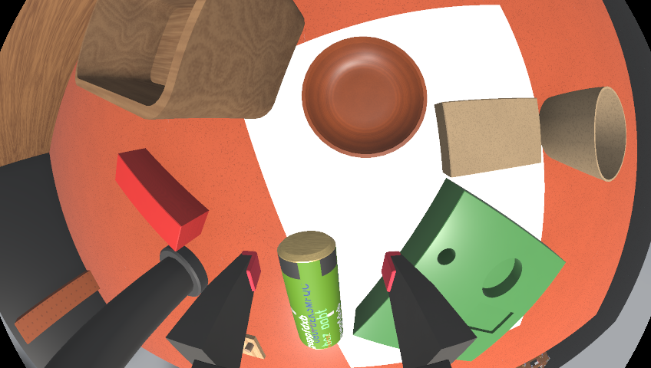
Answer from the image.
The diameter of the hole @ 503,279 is 4.8 centimetres.
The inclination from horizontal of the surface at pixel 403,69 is 45 deg.
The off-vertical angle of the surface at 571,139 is 3 deg.
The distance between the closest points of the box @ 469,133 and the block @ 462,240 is 0.6 centimetres.
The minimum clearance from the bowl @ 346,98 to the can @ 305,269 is 7.5 centimetres.
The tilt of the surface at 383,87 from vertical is 90 deg.
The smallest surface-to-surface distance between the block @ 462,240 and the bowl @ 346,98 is 5.2 centimetres.
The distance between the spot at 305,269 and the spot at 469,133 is 17.1 centimetres.
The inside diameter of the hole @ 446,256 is 1.7 centimetres.
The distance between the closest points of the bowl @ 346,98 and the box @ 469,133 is 1.2 centimetres.
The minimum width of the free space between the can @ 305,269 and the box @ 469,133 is 11.3 centimetres.
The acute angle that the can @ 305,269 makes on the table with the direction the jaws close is 84 deg.
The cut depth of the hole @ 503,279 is 1.6 centimetres.
